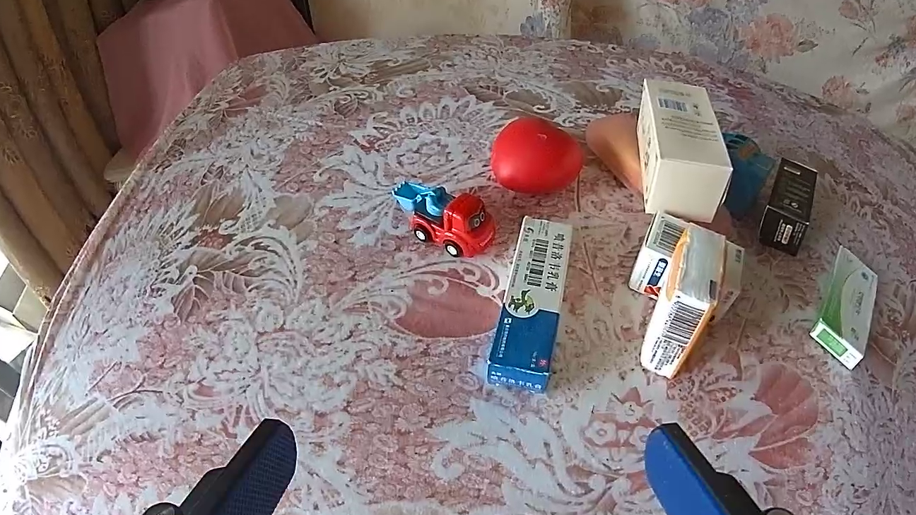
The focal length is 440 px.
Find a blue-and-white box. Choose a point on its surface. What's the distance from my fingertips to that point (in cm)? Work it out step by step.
Where the fingertips would meet: pixel (468, 415), depth: about 13.1 cm
Blue-and-white box: pixel (532, 299), depth: about 24.2 cm
Ahead = object depth - fingertip depth = 24.2 - 13.1 = 11.1 cm
Right of the fingertips: about 3.6 cm
Down from the fingertips: about -3.6 cm
Total distance = sqrt(ahead^2 + right^2 + down^2) = sqrt(11.1^2 + 3.6^2 + (-3.6)^2) = 12.2 cm
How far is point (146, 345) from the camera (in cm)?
25.4
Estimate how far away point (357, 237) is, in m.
0.30
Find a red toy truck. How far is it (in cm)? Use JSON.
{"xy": [458, 222], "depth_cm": 27.1}
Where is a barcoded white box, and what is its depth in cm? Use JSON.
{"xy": [685, 162], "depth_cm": 22.7}
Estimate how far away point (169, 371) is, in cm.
24.3
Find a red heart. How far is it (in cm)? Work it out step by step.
Location: (536, 158)
Edge pixels: (493, 143), (579, 171)
Span in pixels = sqrt((579 - 493)^2 + (171 - 143)^2) = 90 px
Physical span: about 6.5 cm
Depth = focal length * physical span / span in pixels = 440 * 6.5 / 90 = 31.8 cm
